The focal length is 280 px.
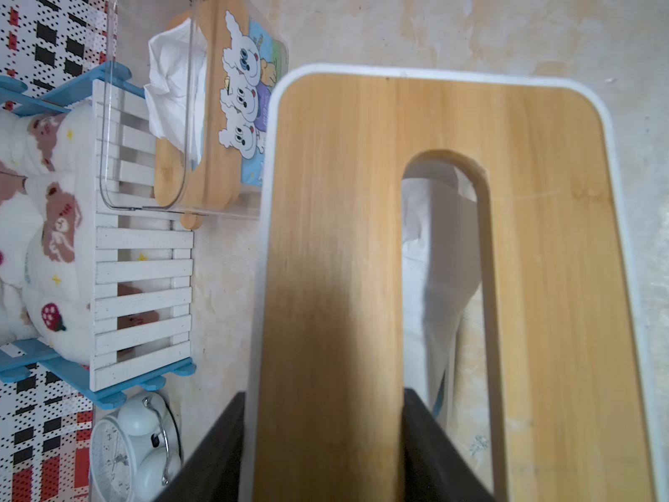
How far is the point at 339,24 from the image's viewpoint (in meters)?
0.251

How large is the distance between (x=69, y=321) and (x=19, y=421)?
0.279 metres

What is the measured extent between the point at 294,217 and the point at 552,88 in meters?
0.099

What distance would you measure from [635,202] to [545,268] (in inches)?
5.29

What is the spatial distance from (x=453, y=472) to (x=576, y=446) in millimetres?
43

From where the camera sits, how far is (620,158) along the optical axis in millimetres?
171

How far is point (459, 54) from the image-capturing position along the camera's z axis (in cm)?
20.9

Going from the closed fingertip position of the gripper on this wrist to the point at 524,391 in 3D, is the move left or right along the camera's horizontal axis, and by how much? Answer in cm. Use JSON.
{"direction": "right", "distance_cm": 5.8}

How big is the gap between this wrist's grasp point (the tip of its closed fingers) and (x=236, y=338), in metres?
0.240

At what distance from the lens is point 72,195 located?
0.300 metres

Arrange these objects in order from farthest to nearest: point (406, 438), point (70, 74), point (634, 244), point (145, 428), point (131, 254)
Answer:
point (70, 74)
point (145, 428)
point (131, 254)
point (634, 244)
point (406, 438)

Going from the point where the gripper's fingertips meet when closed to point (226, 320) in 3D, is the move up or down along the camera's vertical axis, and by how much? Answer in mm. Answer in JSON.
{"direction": "down", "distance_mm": 24}

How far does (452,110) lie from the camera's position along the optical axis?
0.098 m

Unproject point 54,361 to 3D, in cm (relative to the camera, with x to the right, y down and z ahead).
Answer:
(-32.6, 12.0, 31.2)

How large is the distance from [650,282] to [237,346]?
1.074 ft

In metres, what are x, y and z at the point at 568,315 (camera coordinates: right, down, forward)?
(0.070, 0.018, 0.088)

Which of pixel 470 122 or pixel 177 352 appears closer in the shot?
pixel 470 122

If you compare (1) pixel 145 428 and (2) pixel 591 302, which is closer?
(2) pixel 591 302

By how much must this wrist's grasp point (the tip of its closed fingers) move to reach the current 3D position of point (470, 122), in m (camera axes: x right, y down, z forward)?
(0.051, -0.091, 0.002)

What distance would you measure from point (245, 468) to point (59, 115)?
426mm

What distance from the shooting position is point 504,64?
7.75 inches

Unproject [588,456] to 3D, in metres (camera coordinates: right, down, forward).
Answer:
(0.068, 0.052, 0.080)

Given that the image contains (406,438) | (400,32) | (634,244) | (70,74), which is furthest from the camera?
(70,74)

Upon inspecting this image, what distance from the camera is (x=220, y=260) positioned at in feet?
1.044

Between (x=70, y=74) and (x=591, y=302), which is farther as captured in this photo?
(x=70, y=74)

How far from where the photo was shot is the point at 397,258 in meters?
0.088

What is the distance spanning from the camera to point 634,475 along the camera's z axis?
80 mm
